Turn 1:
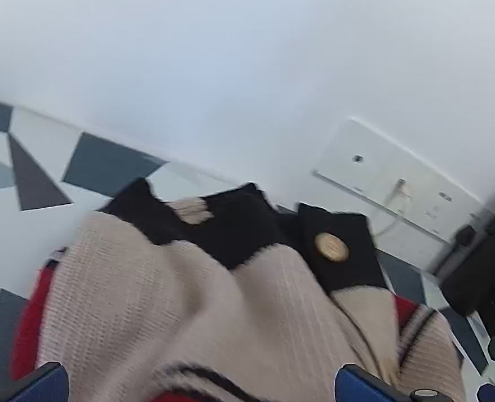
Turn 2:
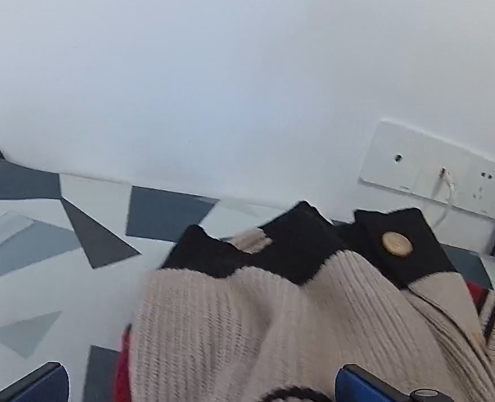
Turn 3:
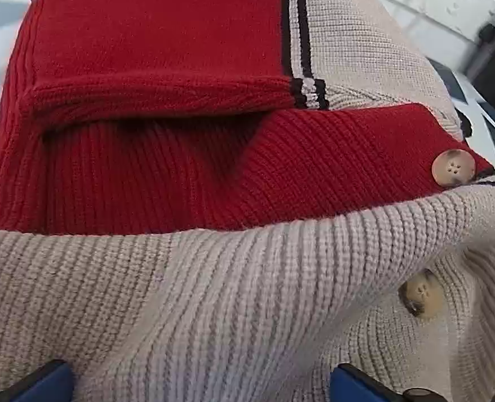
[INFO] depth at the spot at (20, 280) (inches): 4.5
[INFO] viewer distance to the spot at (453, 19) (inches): 24.1
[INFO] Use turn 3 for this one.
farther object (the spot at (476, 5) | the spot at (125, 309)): spot at (476, 5)
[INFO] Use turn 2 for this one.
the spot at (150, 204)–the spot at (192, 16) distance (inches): 9.3
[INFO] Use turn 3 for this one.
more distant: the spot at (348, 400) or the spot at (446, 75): spot at (446, 75)
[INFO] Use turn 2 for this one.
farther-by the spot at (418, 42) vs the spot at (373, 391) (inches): 16.1
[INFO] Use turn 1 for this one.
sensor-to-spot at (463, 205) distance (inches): 25.9
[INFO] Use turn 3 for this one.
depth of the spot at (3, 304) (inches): 4.2
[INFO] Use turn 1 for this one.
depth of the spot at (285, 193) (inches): 23.7
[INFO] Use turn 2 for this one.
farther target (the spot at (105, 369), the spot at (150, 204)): spot at (150, 204)
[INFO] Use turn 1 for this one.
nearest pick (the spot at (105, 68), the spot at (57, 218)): spot at (57, 218)
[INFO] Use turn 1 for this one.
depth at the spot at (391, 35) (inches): 19.6
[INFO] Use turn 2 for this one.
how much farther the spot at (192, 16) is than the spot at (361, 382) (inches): 13.8
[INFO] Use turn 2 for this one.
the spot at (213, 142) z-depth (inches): 21.2
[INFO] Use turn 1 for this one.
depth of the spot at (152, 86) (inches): 19.5
